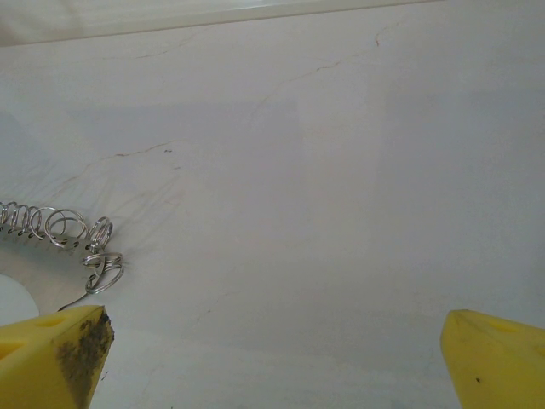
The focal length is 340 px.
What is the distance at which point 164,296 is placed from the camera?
0.186 meters

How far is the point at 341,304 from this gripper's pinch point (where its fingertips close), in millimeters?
82

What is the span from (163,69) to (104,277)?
243 millimetres

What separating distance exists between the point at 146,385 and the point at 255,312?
61 mm

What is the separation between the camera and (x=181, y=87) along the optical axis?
0.324 m

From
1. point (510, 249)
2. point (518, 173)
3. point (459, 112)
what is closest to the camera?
point (510, 249)

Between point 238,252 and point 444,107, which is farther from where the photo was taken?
point 444,107

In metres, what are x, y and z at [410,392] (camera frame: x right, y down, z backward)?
(0.059, 0.079, -0.139)

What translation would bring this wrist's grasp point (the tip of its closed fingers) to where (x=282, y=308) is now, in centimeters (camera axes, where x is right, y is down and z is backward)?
(0.5, 1.9, -7.7)

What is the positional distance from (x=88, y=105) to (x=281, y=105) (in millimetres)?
201

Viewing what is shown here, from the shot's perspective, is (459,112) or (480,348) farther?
(459,112)

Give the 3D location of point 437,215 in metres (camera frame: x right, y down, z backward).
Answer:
(0.095, 0.006, -0.190)

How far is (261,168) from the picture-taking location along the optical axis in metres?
0.237

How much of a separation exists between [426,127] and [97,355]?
0.234 metres

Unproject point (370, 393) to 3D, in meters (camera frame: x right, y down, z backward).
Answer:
(0.042, 0.080, -0.141)

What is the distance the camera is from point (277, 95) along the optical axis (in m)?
0.288

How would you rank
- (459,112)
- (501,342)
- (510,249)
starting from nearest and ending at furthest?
1. (501,342)
2. (510,249)
3. (459,112)

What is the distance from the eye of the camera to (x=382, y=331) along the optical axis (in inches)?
6.14

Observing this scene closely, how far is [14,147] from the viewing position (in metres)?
0.307

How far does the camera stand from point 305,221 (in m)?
0.203

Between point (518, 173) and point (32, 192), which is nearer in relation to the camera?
point (518, 173)

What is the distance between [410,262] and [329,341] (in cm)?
5.9

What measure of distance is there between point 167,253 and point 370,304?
0.121m

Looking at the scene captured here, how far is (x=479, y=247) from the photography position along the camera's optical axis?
17.4 cm

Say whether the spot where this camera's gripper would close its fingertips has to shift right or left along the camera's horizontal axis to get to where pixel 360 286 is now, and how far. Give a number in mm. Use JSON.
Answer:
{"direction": "right", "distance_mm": 45}

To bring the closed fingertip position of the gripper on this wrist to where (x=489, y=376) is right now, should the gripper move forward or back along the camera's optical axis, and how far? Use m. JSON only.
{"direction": "back", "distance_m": 0.019}

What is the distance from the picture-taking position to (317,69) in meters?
0.305
